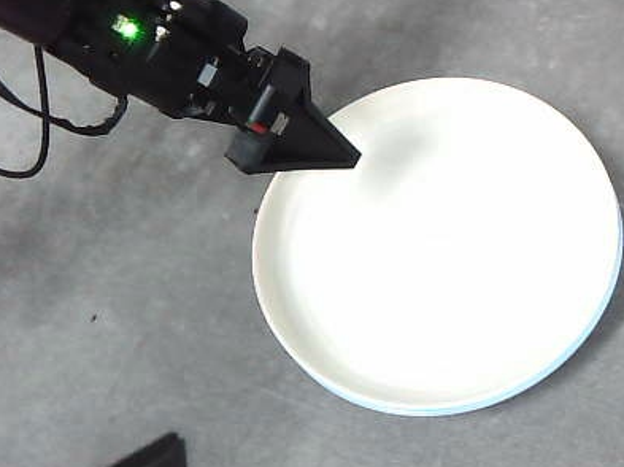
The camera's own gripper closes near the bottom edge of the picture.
Question: What forward advance puts the fingertips level with the white plate seen at x=429, y=277?
A: 67cm B: 43cm C: 18cm D: 28cm
Answer: D

Question: How far to the left or right of where the gripper is pointing is the white plate seen at x=429, y=277? No need to be exact.
Answer: right 1cm

